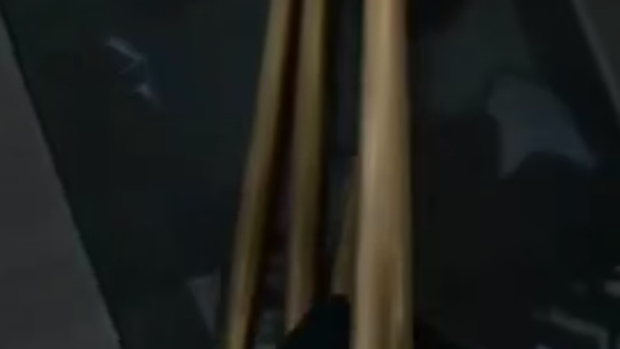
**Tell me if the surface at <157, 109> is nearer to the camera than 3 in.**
No

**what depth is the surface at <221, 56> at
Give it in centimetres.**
16.5 cm

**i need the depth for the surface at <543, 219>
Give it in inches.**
6.2 in

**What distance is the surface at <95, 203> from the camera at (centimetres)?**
17.0 cm

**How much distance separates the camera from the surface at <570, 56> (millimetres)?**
157 mm

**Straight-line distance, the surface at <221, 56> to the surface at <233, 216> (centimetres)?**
3.6 cm

